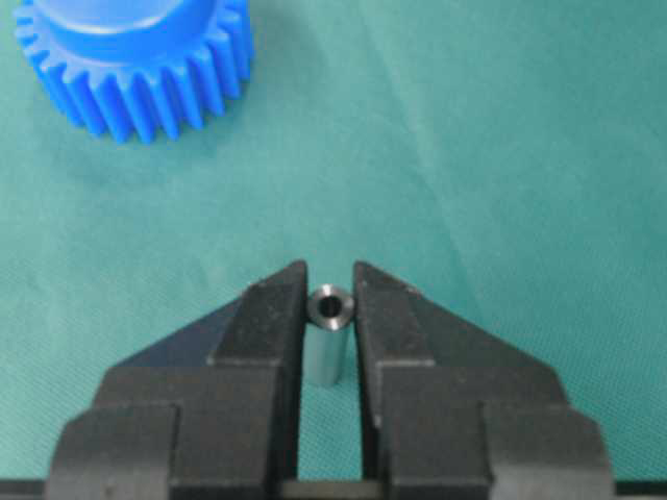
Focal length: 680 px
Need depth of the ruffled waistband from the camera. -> I don't see any ruffled waistband in this image.
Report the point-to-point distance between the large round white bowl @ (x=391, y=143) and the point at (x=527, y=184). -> I can't find the large round white bowl in this picture.
